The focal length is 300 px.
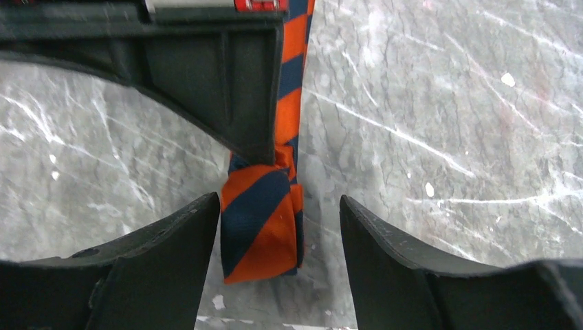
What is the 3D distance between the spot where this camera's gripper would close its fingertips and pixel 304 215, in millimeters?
33

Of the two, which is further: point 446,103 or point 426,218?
point 446,103

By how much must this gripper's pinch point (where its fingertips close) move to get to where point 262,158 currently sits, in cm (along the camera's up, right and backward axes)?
(2.2, -0.9, -1.0)

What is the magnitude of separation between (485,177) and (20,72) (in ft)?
1.01

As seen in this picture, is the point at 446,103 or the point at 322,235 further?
the point at 446,103

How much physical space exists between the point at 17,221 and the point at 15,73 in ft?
0.32

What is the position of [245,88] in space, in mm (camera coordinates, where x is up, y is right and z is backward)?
(36, -21, -135)

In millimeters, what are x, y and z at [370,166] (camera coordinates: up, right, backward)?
(1, 51, -188)

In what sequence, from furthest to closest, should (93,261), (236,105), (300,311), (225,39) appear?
1. (300,311)
2. (236,105)
3. (225,39)
4. (93,261)

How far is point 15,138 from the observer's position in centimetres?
17.8

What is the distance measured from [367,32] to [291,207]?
0.15 metres

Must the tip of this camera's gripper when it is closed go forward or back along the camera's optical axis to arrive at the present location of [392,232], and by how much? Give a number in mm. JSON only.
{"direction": "back", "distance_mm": 52}

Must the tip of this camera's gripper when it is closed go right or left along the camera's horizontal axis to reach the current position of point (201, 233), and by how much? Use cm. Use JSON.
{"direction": "left", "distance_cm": 3.0}

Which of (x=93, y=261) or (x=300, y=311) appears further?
(x=300, y=311)

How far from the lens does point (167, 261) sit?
0.09 m

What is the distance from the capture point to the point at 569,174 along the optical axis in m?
0.20

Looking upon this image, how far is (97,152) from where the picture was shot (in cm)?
17.9

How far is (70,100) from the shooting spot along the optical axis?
0.19 metres

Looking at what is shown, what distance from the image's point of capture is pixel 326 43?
0.21 meters

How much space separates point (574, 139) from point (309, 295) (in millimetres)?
210

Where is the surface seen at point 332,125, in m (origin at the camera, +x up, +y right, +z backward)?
(0.027, 0.027, -0.193)

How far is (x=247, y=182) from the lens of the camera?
5.84 inches

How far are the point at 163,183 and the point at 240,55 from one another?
0.10 m

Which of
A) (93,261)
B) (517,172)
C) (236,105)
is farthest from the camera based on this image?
(517,172)

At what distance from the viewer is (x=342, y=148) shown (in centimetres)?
19.0

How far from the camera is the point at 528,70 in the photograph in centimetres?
21.5

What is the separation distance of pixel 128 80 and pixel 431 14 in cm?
21.7
